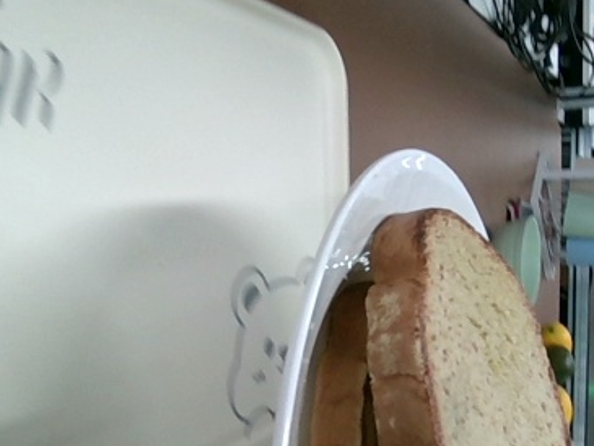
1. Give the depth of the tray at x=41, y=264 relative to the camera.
0.253 metres.
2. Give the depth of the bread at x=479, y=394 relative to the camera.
0.180 metres.
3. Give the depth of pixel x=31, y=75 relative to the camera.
0.252 metres.
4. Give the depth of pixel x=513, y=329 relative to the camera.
0.218 metres.
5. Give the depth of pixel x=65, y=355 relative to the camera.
0.262 metres.
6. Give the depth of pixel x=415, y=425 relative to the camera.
0.158 metres.
